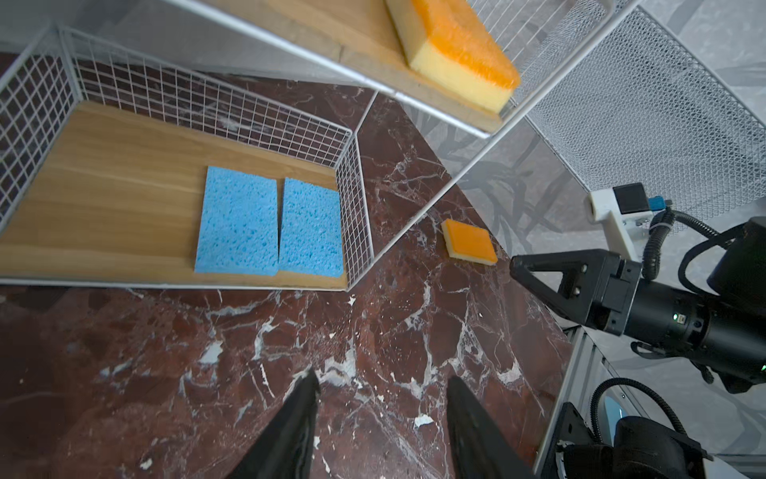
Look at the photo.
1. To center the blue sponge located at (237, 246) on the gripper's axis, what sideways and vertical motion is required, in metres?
left by 0.148 metres, then down by 0.046 metres
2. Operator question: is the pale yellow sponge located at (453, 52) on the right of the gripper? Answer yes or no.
yes
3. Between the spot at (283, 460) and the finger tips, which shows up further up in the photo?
the finger tips
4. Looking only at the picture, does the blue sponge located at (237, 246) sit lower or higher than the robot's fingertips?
higher
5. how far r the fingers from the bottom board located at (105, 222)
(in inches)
approximately 11.9 inches
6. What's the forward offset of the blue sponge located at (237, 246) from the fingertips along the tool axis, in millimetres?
approximately 189 millimetres
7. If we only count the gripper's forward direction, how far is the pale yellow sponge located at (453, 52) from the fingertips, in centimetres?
approximately 10.8 centimetres
